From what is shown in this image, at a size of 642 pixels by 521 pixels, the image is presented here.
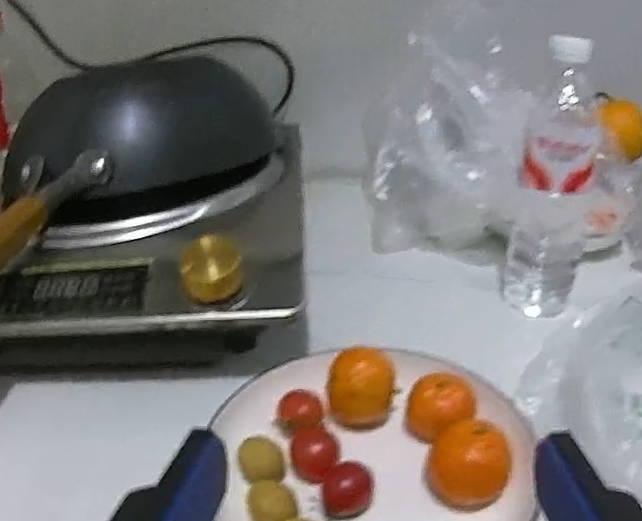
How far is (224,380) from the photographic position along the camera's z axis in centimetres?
35.6

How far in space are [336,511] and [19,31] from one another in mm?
748

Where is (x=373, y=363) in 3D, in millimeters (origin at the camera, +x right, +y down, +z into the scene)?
(29, 57, 290)

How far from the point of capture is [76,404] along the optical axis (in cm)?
33.3

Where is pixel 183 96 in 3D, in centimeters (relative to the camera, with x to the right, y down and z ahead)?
(-12.6, -14.9, 45.3)

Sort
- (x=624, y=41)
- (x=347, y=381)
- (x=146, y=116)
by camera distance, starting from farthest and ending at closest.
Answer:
1. (x=624, y=41)
2. (x=146, y=116)
3. (x=347, y=381)

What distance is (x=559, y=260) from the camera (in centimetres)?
39.3

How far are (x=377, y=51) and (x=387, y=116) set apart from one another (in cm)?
20.6

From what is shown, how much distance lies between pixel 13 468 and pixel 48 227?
18.3 cm

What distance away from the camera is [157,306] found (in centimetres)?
32.0

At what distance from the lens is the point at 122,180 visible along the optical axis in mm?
411

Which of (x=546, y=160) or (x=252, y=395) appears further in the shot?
(x=546, y=160)

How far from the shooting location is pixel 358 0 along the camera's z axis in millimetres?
633

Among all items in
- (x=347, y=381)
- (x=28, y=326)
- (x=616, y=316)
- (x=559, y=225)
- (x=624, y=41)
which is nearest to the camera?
(x=347, y=381)

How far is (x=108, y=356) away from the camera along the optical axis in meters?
0.37

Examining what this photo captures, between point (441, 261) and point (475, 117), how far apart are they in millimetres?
147

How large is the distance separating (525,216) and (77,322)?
0.33 m

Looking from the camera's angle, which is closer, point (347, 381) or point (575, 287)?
point (347, 381)

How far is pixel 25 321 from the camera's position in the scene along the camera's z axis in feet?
1.03

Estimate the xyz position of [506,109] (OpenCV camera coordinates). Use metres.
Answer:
(0.152, -0.129, 0.410)

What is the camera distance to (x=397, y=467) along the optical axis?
272mm

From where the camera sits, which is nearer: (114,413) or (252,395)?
(252,395)

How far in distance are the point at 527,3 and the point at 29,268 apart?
0.66 metres
